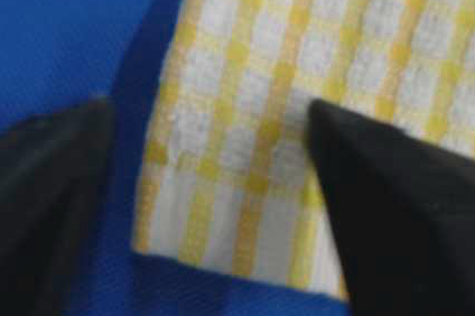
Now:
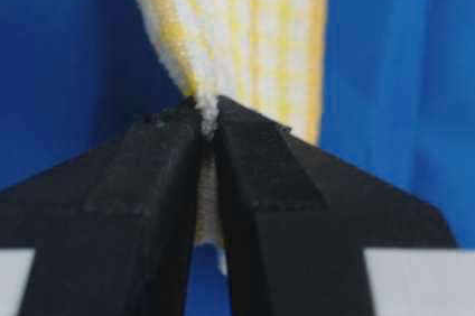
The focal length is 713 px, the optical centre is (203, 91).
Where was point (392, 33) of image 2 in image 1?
out of view
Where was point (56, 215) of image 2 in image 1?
on the gripper
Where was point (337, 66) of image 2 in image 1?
out of view
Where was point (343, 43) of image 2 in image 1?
out of view
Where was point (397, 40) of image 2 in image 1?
out of view
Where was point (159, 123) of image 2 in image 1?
on the gripper
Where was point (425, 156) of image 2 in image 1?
out of view
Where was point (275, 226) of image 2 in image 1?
on the gripper
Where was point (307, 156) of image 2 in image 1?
on the gripper
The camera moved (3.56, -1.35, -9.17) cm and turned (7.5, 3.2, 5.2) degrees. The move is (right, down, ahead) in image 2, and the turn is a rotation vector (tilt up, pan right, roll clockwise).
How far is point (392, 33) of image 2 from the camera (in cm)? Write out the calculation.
Match in image 1: out of view, so can't triangulate
Depth by eye ≈ 28.4 cm
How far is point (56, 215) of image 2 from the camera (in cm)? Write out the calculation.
Match in image 1: it moves with the camera, so can't triangulate
Depth by eye ≈ 8.0 cm
